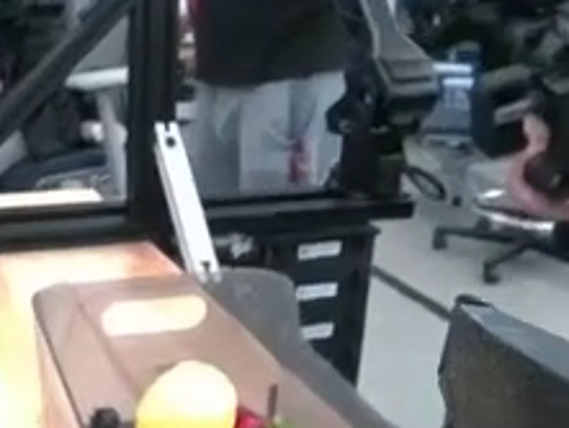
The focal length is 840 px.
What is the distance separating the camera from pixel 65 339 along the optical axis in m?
0.43

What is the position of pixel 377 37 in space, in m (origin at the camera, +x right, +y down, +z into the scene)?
(0.083, -0.167, 0.815)

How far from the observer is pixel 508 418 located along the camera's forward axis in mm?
97

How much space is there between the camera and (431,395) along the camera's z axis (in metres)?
2.52

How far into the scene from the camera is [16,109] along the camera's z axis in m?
0.67

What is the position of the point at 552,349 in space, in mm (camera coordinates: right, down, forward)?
(28, 14, 96)

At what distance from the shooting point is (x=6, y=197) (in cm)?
84.9

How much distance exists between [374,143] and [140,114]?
0.832 ft

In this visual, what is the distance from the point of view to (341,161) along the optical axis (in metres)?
0.90

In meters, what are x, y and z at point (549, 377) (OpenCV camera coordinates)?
(0.026, 0.016, 0.090)

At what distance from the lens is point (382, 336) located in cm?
291.0

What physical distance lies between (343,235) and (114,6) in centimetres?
32.7

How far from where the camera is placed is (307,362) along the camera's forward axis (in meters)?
0.44

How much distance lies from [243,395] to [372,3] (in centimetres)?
47.2

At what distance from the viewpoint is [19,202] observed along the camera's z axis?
82.2 cm

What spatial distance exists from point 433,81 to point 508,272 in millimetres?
3033
